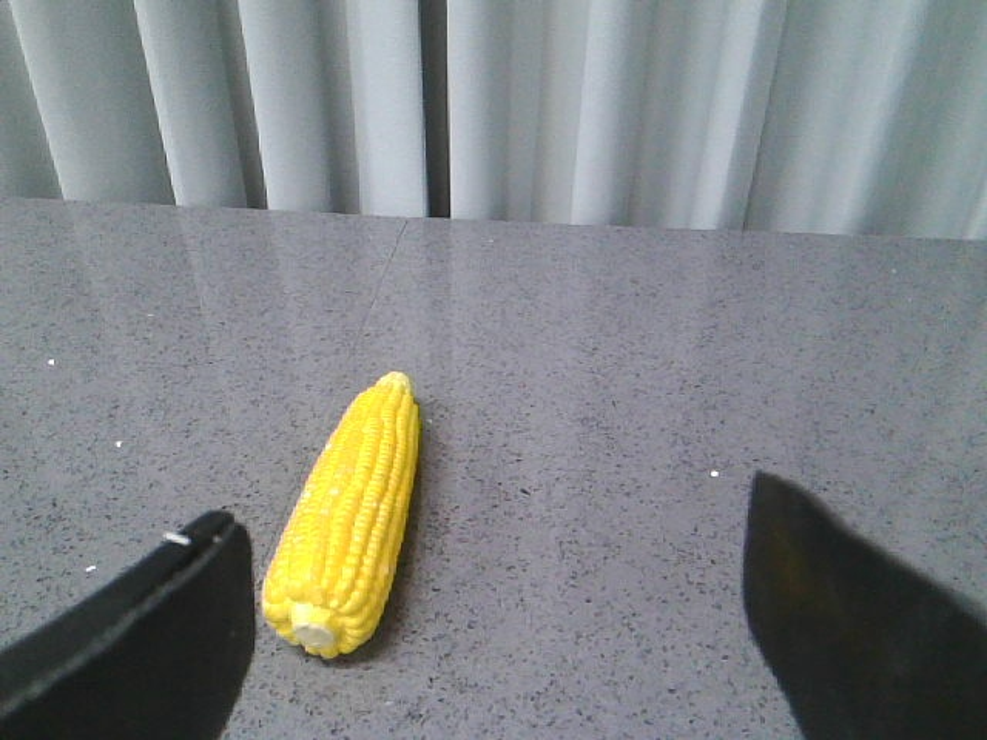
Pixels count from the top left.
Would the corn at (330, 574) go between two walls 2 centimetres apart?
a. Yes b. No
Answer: b. No
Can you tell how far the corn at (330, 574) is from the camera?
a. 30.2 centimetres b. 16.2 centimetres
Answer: a. 30.2 centimetres
